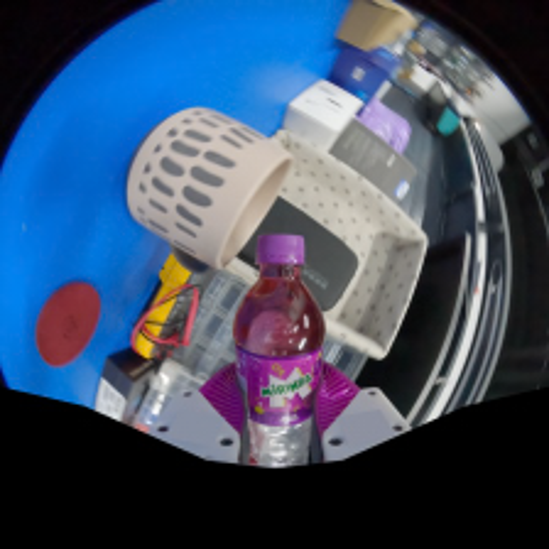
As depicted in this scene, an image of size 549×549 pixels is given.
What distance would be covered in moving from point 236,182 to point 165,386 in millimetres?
308

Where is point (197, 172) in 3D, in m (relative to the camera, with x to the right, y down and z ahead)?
(-0.039, -0.051, 0.094)

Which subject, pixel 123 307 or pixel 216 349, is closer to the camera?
pixel 123 307

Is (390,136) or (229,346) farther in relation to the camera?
(390,136)

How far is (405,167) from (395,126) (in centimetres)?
15.5

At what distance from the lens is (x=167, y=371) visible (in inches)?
10.38

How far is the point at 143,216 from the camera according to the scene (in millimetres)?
115

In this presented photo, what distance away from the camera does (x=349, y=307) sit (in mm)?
369

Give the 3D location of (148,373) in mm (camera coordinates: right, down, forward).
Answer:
(-182, 143, 242)

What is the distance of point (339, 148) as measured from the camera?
1.216 ft

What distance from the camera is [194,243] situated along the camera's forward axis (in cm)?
11.5

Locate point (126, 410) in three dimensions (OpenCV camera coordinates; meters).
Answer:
(-0.213, 0.195, 0.196)

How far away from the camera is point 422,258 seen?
32.7 centimetres

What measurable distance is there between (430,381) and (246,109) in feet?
1.53

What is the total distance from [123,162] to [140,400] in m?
0.34

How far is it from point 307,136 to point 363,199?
15.4 centimetres

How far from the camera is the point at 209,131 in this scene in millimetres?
96

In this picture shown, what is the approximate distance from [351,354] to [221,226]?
369 mm

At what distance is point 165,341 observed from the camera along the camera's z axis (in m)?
0.25

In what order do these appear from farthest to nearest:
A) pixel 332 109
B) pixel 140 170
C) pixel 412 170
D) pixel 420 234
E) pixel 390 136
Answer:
pixel 390 136 → pixel 412 170 → pixel 420 234 → pixel 332 109 → pixel 140 170

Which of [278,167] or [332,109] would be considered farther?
[332,109]

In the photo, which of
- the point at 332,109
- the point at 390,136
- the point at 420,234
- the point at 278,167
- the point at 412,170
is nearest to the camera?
the point at 278,167

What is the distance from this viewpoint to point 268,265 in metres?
0.11
